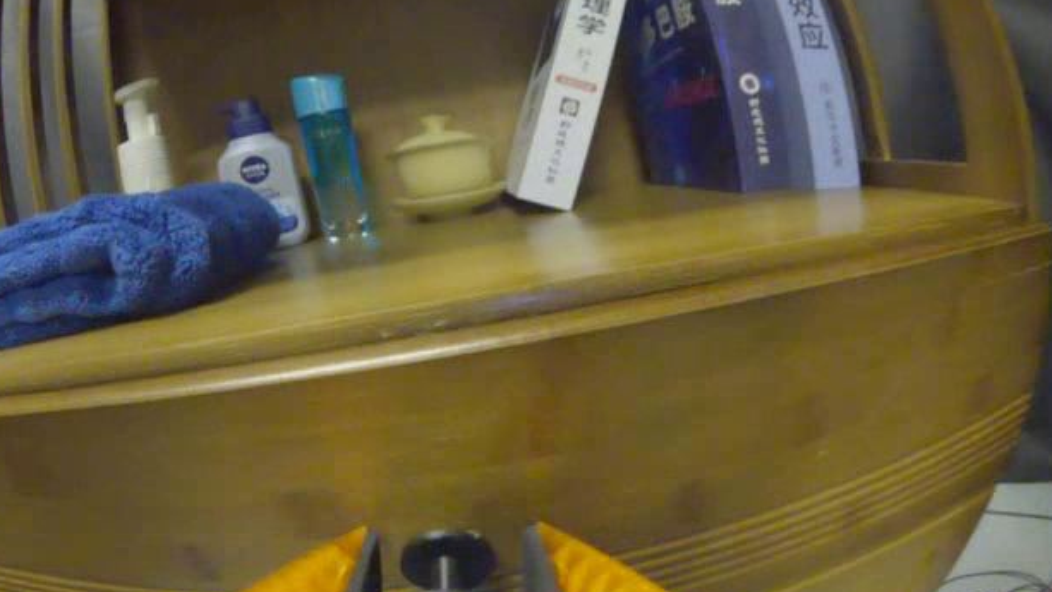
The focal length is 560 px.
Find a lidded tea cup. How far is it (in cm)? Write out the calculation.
Pixel: (445, 163)
Edge pixels: (395, 172), (490, 157)
Size in the image = sqrt((490 - 395)**2 + (172 - 157)**2) = 96 px
Actual size ~ 6.6 cm
Distance = focal length * actual size / size in the image = 560 * 6.6 / 96 = 38.5 cm
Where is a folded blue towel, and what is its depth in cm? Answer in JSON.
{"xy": [93, 261], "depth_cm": 19.1}
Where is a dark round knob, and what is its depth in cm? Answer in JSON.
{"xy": [447, 561], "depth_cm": 14.0}
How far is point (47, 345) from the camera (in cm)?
19.0
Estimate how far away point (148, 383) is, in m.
0.143
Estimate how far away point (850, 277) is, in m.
0.133
